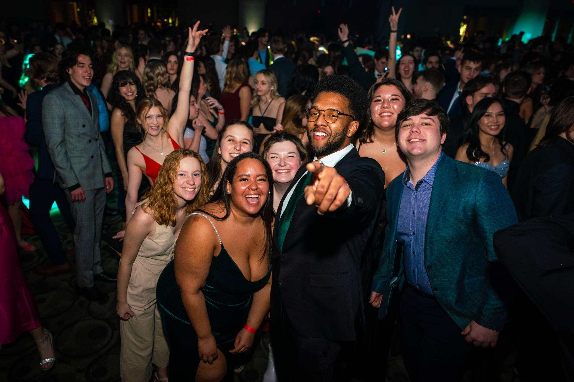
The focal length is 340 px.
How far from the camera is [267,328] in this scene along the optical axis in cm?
278

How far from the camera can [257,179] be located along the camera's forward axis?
181 cm

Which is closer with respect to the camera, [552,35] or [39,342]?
[39,342]

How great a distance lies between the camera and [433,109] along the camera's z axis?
1.88m

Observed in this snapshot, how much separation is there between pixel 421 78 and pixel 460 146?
1.74 metres

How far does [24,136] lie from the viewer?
317 cm

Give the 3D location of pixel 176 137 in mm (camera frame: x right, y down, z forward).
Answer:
(-999, -487, 3074)

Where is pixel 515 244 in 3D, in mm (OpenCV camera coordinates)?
(704, 166, 1043)

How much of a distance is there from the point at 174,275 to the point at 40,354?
136cm

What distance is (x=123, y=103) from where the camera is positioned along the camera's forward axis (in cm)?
344

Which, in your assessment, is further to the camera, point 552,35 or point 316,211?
point 552,35

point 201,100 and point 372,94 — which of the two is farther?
point 201,100

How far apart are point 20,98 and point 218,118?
2.30 metres

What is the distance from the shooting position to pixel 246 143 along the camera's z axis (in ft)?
8.51

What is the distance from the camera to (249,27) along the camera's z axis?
16828 millimetres

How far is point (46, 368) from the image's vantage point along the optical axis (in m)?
2.35

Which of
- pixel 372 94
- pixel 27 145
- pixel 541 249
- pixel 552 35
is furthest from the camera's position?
pixel 552 35

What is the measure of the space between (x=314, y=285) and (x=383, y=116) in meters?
1.45

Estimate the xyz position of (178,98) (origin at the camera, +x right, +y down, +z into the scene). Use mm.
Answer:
(-956, -822, 2996)

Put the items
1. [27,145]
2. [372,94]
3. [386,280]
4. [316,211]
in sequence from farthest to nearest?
1. [27,145]
2. [372,94]
3. [386,280]
4. [316,211]

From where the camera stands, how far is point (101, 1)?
16391 mm

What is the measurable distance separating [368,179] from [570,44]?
16.4 meters

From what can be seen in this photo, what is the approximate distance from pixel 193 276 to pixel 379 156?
66.4 inches
